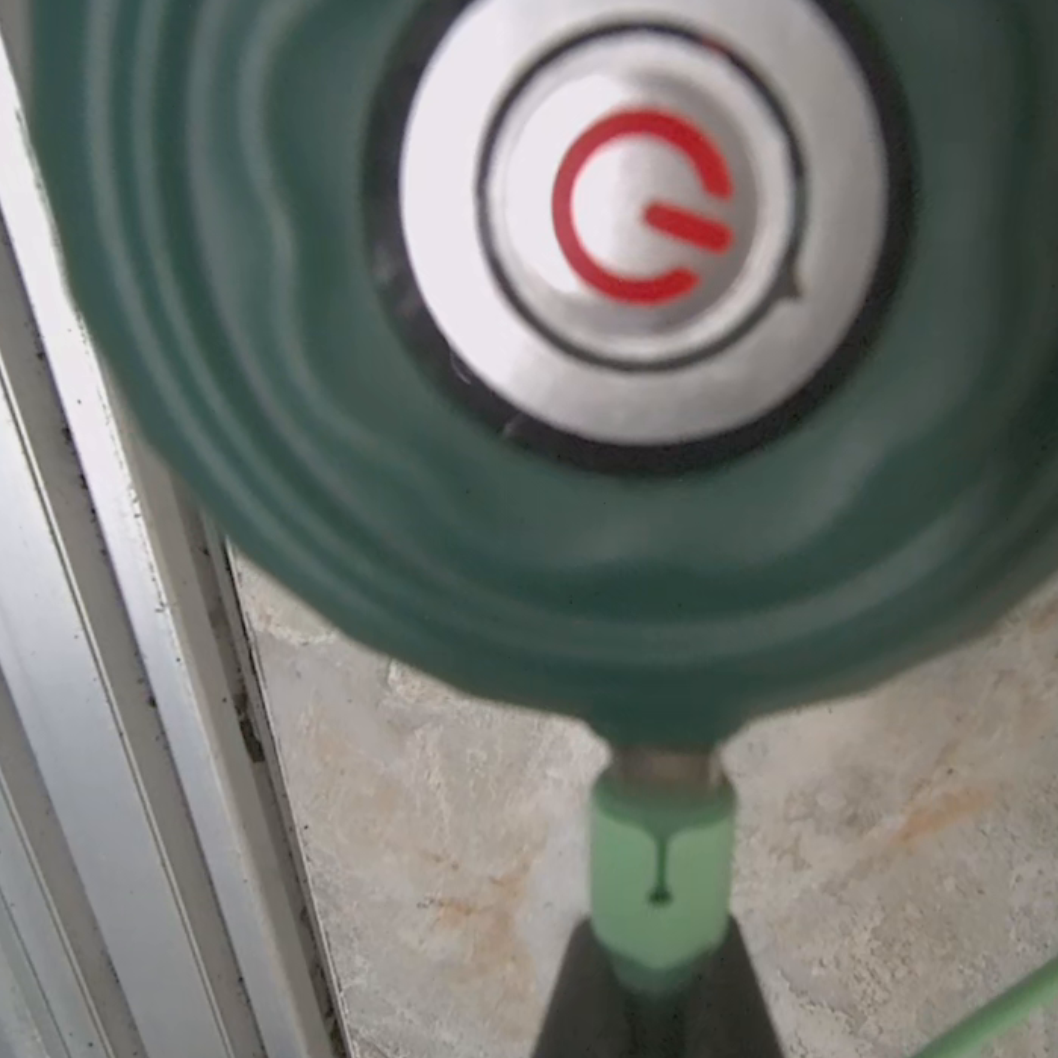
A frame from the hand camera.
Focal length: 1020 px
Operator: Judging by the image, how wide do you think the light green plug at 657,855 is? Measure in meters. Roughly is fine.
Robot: The physical width of the light green plug at 657,855 comes out to 0.01 m.
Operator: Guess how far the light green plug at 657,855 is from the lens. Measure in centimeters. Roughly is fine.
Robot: From the viewpoint of this photo, the light green plug at 657,855 is 8 cm away.
